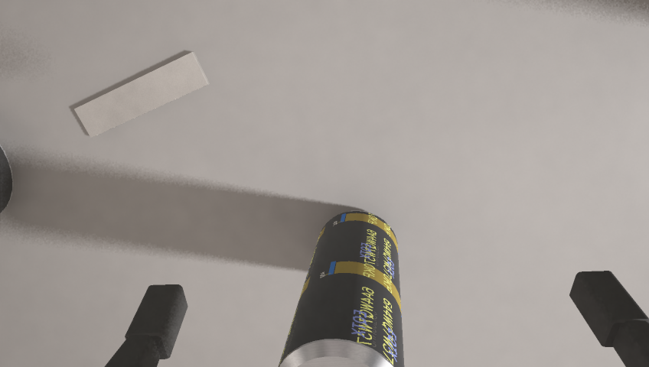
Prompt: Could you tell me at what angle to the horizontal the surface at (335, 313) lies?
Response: 90 degrees

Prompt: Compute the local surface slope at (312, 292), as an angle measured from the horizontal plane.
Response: 90 degrees

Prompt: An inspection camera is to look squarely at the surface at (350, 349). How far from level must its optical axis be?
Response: 45 degrees

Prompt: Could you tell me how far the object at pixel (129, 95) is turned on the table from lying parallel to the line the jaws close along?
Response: 21 degrees

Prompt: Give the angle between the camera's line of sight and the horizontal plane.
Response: 69 degrees

